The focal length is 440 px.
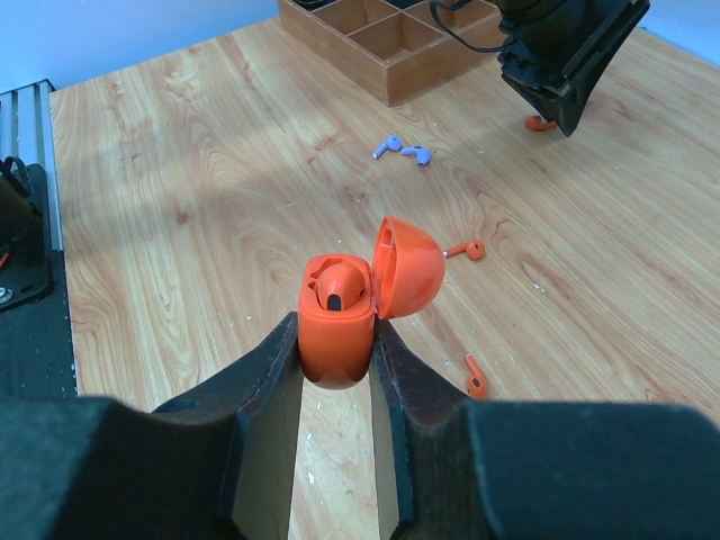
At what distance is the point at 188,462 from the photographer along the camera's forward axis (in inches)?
1.94

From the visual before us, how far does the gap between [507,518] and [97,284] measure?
1.427ft

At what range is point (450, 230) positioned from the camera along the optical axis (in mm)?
384

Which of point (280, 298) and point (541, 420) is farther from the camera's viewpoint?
point (280, 298)

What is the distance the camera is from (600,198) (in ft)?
1.269

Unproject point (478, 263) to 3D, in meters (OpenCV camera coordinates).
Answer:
(0.100, -0.003, 0.360)

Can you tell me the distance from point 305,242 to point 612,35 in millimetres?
305

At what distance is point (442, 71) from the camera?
50.6cm

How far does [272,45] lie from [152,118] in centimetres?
20.0

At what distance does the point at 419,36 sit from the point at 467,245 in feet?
1.013

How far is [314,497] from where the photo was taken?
0.270m

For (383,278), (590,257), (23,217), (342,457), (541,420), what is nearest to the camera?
(541,420)

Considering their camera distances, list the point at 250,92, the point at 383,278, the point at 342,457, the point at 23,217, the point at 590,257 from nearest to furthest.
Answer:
the point at 383,278, the point at 342,457, the point at 590,257, the point at 23,217, the point at 250,92

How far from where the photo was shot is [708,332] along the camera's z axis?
305 mm

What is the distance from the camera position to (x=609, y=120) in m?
0.446

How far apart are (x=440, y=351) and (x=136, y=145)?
16.58 inches

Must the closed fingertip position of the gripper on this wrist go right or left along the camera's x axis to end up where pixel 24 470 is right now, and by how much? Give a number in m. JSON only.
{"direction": "left", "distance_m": 0.017}

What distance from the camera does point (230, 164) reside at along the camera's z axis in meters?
0.468

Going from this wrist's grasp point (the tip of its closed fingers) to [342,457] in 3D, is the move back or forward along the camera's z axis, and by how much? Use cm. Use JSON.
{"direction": "forward", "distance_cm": 13.4}

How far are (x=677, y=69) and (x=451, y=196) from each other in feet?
1.053

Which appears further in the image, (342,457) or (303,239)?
(303,239)

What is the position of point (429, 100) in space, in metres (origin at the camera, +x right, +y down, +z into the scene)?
(0.083, -0.190, 0.497)

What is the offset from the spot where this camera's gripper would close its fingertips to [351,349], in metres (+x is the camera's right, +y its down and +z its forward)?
(0.005, 0.002, -0.036)

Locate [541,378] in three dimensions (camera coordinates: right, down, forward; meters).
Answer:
(0.127, 0.077, 0.299)

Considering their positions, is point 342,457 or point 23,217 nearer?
point 342,457

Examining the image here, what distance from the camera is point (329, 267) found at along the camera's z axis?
12.2cm

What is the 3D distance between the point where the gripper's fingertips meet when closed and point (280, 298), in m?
0.218
